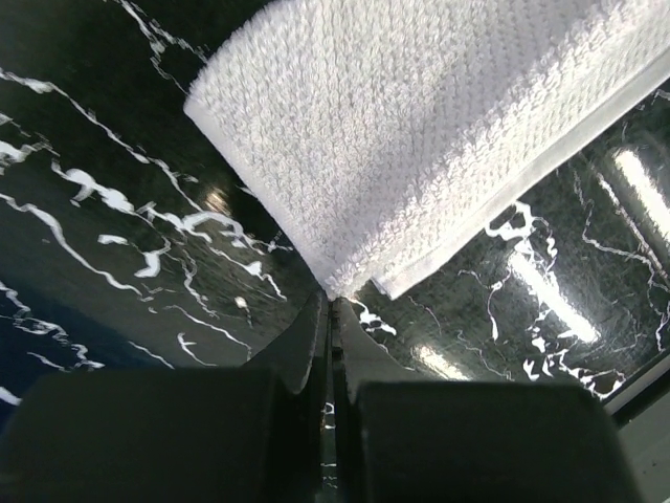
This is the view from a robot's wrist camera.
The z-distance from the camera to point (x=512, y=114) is 0.132 m.
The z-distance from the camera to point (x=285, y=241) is 0.206 m.
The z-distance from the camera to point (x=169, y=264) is 0.200 m.
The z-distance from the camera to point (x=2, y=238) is 0.182 m.
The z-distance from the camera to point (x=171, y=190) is 0.187 m.
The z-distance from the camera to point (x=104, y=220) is 0.187 m.
